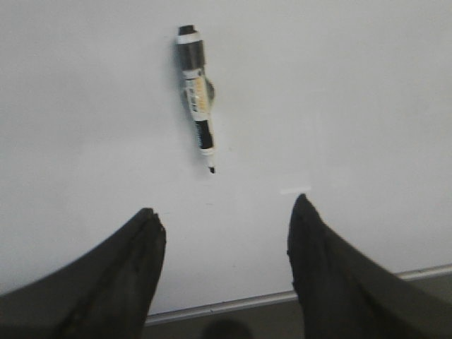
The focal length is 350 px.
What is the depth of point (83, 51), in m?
0.29
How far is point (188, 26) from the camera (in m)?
0.27
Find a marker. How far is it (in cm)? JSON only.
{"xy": [191, 49], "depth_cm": 26.9}
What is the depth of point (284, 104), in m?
0.33
